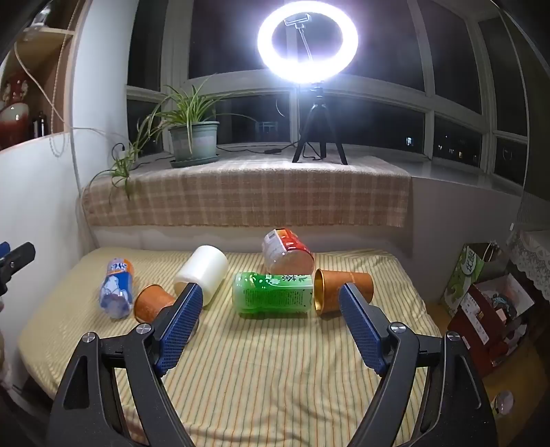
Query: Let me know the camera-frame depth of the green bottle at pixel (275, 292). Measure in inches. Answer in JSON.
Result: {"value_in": 11.3}
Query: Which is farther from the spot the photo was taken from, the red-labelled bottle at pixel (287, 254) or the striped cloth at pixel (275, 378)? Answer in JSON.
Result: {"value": "red-labelled bottle"}
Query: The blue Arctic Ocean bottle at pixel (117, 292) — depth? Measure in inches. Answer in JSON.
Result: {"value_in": 10.3}
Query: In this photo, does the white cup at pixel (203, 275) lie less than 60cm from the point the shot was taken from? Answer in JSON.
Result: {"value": true}
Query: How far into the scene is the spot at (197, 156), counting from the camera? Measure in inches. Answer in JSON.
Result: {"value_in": 20.0}
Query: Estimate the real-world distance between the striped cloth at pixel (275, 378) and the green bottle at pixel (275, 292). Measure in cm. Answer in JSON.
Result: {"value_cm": 12.0}
